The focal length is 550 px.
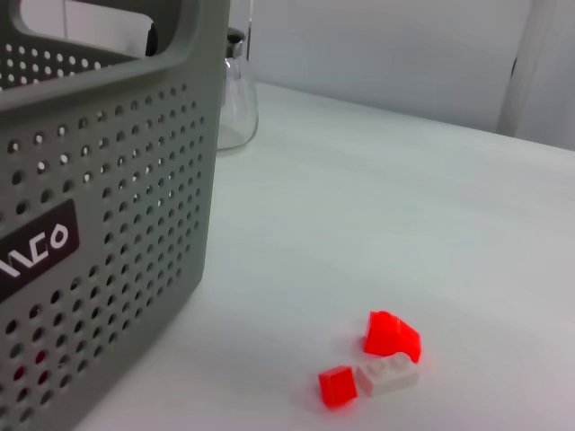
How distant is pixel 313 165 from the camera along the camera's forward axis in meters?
0.574

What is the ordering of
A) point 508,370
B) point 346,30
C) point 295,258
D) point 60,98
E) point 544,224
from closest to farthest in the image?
point 60,98, point 508,370, point 295,258, point 544,224, point 346,30

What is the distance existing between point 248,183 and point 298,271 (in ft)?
0.493

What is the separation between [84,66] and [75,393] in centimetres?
21.7

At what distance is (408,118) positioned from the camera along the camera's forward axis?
77.8 cm

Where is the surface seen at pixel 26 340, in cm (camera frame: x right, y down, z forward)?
(-9.0, 4.3, 19.5)

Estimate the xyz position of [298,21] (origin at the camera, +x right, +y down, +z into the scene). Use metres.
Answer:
(0.026, -0.295, 0.818)

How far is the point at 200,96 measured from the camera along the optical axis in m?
0.271

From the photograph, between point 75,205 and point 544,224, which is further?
point 544,224

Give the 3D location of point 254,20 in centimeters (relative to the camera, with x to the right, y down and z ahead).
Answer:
(-4.0, -30.4, 83.8)

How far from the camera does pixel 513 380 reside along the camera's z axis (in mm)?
311

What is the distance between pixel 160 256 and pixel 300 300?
0.116m

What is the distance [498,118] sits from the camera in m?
0.790

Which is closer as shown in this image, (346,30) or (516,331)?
(516,331)

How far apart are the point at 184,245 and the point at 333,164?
1.026 feet

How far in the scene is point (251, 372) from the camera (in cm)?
29.4

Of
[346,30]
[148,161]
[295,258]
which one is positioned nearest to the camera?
[148,161]

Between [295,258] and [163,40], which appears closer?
[163,40]

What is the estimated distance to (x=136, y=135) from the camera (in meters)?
0.224

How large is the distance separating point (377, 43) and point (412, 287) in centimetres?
51.2

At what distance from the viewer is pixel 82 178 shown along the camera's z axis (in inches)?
7.84

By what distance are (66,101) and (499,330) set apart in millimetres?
292

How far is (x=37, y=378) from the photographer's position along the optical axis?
8.12 inches
